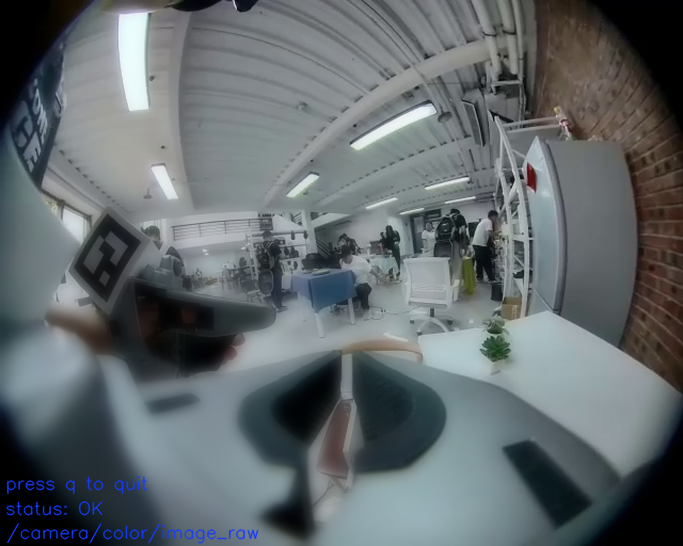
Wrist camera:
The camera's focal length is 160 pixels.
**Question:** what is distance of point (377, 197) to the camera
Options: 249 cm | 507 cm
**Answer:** 507 cm

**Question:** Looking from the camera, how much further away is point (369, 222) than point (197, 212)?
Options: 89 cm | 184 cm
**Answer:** 184 cm

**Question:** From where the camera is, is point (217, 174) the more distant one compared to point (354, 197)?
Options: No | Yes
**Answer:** No

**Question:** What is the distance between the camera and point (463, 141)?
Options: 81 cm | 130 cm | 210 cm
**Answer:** 210 cm

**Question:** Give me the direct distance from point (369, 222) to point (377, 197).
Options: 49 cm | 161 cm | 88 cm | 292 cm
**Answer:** 88 cm

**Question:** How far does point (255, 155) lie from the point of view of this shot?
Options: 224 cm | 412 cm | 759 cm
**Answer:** 224 cm

